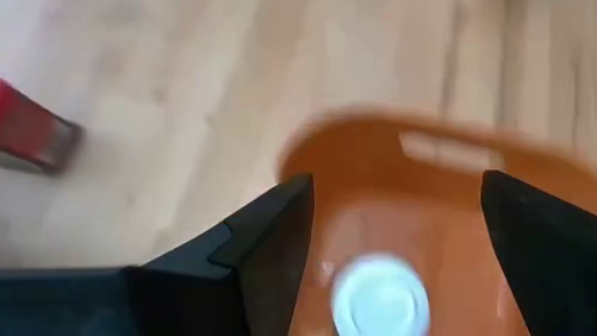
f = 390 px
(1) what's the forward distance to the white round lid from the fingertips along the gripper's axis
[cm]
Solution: 5.0 cm.
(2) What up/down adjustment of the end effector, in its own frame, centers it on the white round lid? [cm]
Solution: 8.7 cm down.
